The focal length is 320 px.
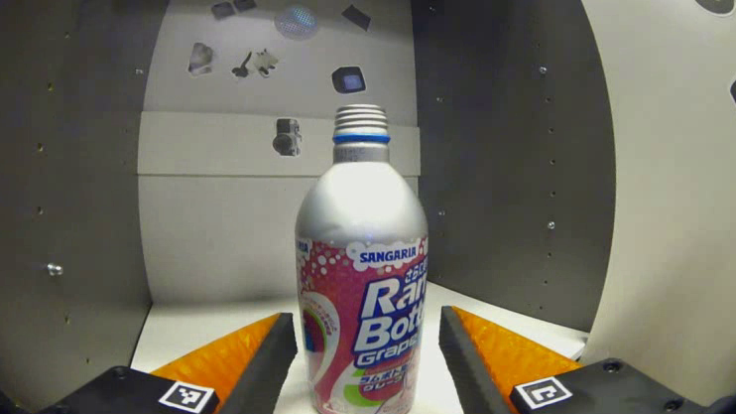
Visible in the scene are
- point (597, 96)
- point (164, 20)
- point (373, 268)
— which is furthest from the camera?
point (164, 20)

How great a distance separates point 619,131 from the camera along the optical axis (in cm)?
17.9

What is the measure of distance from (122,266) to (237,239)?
0.139 metres

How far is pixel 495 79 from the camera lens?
29.5 centimetres

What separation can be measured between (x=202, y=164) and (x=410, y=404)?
307 mm

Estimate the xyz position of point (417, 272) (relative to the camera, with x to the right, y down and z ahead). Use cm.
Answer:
(2.1, 3.3, 13.5)

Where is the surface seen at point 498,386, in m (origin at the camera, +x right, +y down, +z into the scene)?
(0.042, 0.068, 0.082)

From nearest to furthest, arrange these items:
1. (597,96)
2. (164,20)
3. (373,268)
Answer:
1. (373,268)
2. (597,96)
3. (164,20)

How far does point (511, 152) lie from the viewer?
0.955ft

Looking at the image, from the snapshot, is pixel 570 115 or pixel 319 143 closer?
pixel 570 115

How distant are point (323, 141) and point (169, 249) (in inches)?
8.95

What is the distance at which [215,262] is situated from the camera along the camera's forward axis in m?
0.321

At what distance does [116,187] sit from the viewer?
0.203 metres

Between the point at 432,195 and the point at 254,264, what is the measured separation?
0.241 m

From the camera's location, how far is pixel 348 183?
0.435 ft

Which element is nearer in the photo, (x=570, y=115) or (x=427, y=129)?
(x=570, y=115)

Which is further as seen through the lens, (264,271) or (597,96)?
(264,271)

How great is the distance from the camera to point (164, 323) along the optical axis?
0.256 meters

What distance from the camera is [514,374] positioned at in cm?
8.6

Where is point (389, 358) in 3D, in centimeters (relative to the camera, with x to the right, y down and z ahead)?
(1.0, 8.2, 13.4)

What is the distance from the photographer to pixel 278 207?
0.344m

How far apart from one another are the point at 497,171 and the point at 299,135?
22.3 centimetres

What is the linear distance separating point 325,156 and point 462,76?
19.8 centimetres
